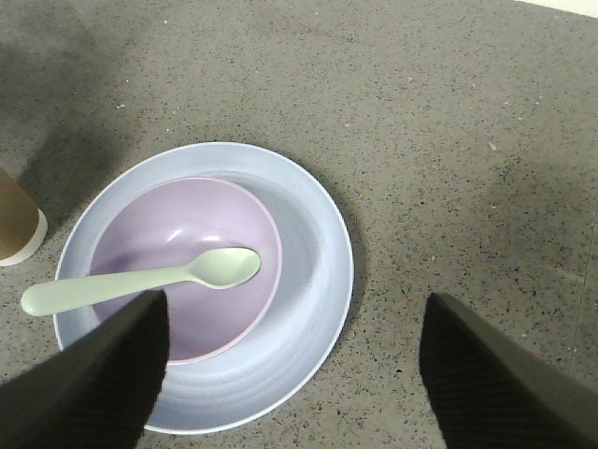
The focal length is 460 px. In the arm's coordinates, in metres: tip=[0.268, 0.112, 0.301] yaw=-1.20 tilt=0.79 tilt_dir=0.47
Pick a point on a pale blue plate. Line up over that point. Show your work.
Pale blue plate: at (313, 233)
Where the gripper would land: (322, 382)
Gap right in the picture ≈ -0.006 m
Gap up in the picture ≈ 0.112 m
Picture right, in the arm's axes = (cos(yaw), sin(yaw)) = (cos(-1.20), sin(-1.20)) = (0.362, -0.932)
Picture up, in the arm's axes = (-sin(yaw), cos(yaw)) = (0.932, 0.362)
Move = gap right × picture right + gap up × picture up = -0.006 × (0.362, -0.932) + 0.112 × (0.932, 0.362) = (0.102, 0.046) m
New position = tip + move = (0.268, 0.112) + (0.102, 0.046) = (0.370, 0.158) m
Distance to move = √(0.102² + 0.046²) = 0.112 m
Already lined up (within 0.02 m)? 0.112 ≥ 0.02, so no
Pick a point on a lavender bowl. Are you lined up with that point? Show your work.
Lavender bowl: at (168, 225)
Where the gripper would land: (322, 382)
Gap right in the picture ≈ -0.121 m
Gap up in the picture ≈ 0.115 m
Picture right, in the arm's axes = (cos(yaw), sin(yaw)) = (cos(-1.20), sin(-1.20)) = (0.362, -0.932)
Picture up, in the arm's axes = (-sin(yaw), cos(yaw)) = (0.932, 0.362)
Move = gap right × picture right + gap up × picture up = -0.121 × (0.362, -0.932) + 0.115 × (0.932, 0.362) = (0.063, 0.154) m
New position = tip + move = (0.268, 0.112) + (0.063, 0.154) = (0.331, 0.266) m
Distance to move = √(0.063² + 0.154²) = 0.166 m
Lined up (within 0.02 m)? 0.166 ≥ 0.02, so no
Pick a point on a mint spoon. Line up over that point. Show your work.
Mint spoon: at (188, 272)
Where the gripper would land: (322, 382)
Gap right in the picture ≈ -0.094 m
Gap up in the picture ≈ 0.070 m
Picture right, in the arm's axes = (cos(yaw), sin(yaw)) = (cos(-1.20), sin(-1.20)) = (0.362, -0.932)
Picture up, in the arm's axes = (-sin(yaw), cos(yaw)) = (0.932, 0.362)
Move = gap right × picture right + gap up × picture up = -0.094 × (0.362, -0.932) + 0.070 × (0.932, 0.362) = (0.031, 0.113) m
New position = tip + move = (0.268, 0.112) + (0.031, 0.113) = (0.299, 0.225) m
Distance to move = √(0.031² + 0.113²) = 0.117 m
Already lined up (within 0.02 m)? 0.117 ≥ 0.02, so no
